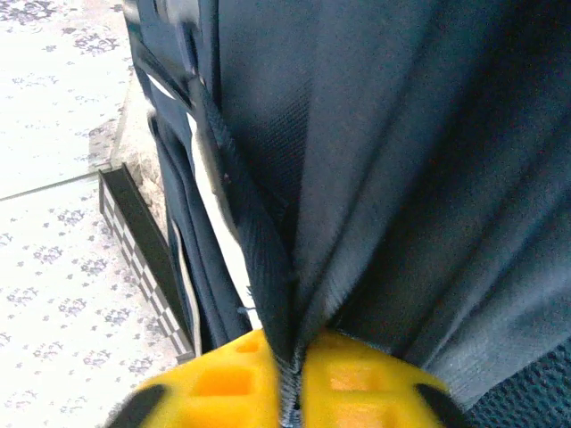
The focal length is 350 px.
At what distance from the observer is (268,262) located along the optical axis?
8.2 centimetres

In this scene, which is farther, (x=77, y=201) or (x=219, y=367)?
(x=77, y=201)

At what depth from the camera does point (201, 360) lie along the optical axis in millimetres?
73

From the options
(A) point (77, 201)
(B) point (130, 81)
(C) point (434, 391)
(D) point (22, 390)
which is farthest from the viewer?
(A) point (77, 201)

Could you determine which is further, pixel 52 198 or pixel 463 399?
pixel 52 198

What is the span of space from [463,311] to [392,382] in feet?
0.069

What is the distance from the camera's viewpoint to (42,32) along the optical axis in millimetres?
342

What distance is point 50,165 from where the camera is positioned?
0.642 meters

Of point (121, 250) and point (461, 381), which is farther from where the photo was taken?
point (121, 250)

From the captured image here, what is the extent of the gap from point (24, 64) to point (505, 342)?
0.482 meters

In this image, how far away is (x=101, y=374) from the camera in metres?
0.686

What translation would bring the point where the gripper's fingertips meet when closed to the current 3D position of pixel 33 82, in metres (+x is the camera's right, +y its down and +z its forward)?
(-0.298, -0.190, 0.311)

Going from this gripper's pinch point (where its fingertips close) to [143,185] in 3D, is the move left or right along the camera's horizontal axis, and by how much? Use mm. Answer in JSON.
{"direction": "left", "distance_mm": 236}

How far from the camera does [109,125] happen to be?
59.2 cm

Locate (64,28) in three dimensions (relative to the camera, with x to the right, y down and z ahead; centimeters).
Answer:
(-22.4, -18.8, 34.8)

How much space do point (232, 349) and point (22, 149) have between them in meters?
0.624

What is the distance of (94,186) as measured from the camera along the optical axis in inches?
29.79

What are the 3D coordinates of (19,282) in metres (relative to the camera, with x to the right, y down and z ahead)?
(-0.508, 0.129, 0.655)

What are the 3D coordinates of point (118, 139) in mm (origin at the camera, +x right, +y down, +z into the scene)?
(-298, -133, 614)

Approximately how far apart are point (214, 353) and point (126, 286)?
2.494 feet

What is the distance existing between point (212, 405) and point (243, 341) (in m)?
0.023

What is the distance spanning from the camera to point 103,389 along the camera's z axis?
681 millimetres

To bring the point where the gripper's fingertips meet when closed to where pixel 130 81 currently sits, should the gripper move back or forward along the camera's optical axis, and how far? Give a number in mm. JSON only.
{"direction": "forward", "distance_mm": 392}

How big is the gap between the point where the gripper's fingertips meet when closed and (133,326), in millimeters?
751

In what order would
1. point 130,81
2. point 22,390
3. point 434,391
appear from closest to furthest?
point 434,391
point 130,81
point 22,390

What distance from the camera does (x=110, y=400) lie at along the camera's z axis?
682 millimetres

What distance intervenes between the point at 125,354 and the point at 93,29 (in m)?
0.613
